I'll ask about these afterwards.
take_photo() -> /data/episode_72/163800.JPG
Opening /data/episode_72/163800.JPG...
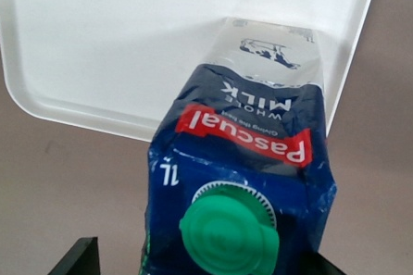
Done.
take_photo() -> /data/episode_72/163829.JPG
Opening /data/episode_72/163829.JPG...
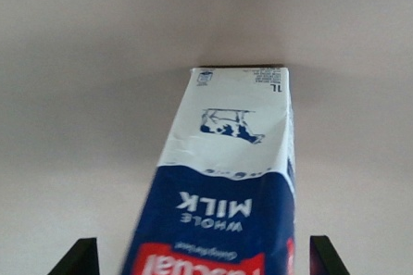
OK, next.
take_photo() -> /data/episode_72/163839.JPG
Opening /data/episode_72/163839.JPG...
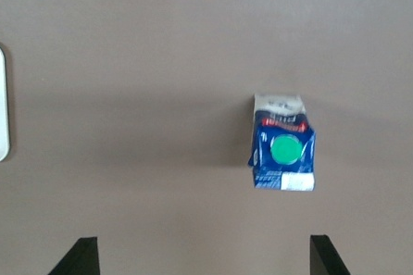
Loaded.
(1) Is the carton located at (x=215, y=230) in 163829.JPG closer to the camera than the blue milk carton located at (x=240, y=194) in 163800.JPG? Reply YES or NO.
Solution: NO
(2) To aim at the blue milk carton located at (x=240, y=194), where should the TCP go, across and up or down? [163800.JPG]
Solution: 15 mm right, 36 mm up
